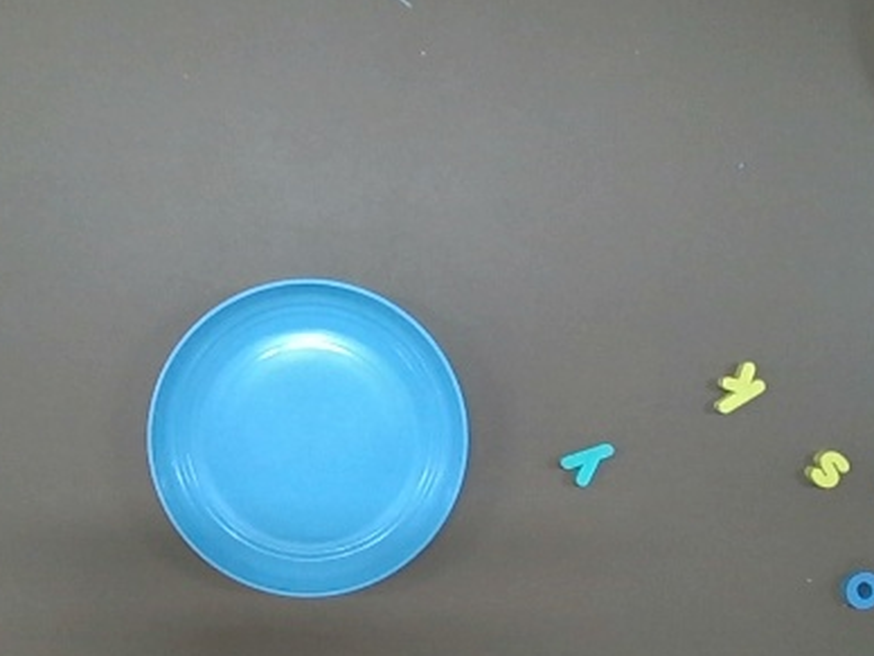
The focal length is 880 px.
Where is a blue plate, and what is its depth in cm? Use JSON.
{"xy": [309, 411], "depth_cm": 55.7}
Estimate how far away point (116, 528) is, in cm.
56.5
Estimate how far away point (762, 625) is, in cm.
57.7
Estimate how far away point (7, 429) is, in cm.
56.0
